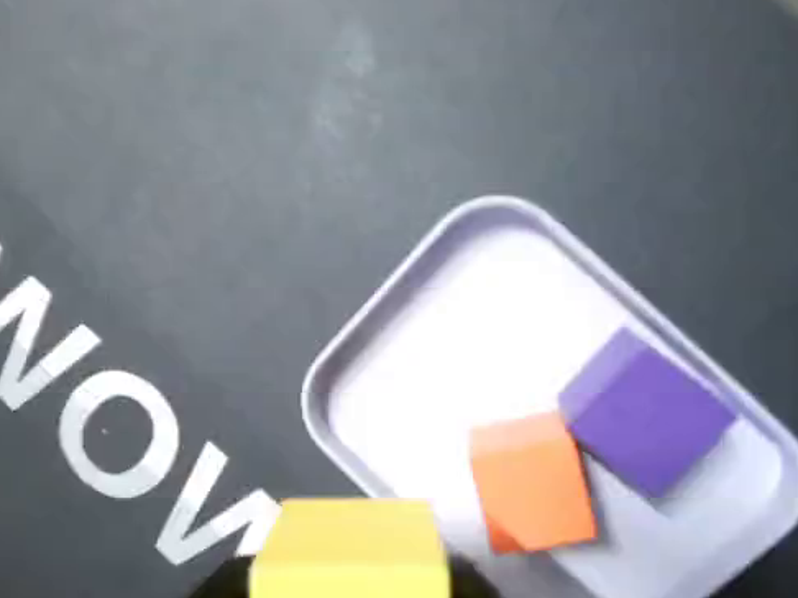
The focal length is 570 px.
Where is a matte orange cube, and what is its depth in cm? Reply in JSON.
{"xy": [532, 480], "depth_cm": 13.9}
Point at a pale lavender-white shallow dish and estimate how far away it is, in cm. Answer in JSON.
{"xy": [385, 342], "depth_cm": 16.5}
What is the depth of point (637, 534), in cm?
16.0
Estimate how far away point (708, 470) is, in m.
0.157
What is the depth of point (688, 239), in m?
0.154
